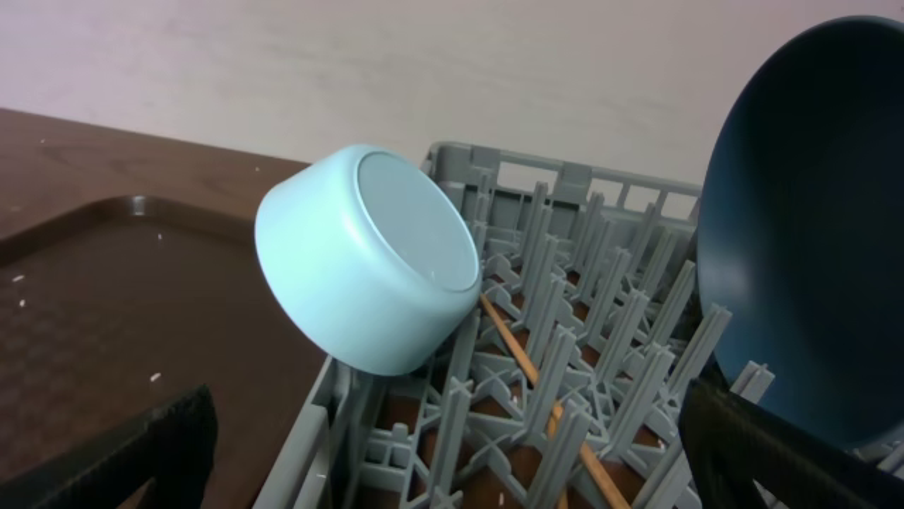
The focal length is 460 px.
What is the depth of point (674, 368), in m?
0.32
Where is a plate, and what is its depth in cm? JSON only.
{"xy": [821, 226], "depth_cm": 25.7}
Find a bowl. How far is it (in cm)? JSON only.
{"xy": [369, 262], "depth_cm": 18.1}
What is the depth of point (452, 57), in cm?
53.6
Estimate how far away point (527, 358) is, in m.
0.31
